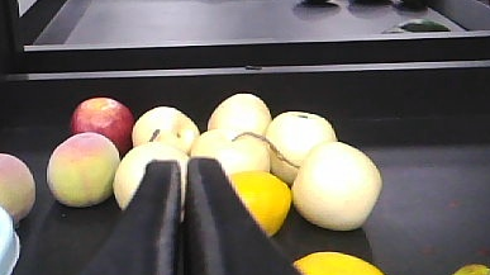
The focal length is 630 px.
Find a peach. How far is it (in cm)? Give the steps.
Location: (84, 162)
Edges: (73, 205), (90, 132)
Apparent size = √((90 - 73)² + (205 - 132)²) = 75 px
Physical size ≈ 7.6 cm
Distance = focal length × physical size / apparent size = 630 × 7.6 / 75 = 63.8 cm
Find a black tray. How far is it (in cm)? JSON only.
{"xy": [475, 143], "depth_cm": 74.5}
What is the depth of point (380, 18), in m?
1.235
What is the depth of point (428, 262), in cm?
54.5
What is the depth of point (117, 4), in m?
1.410
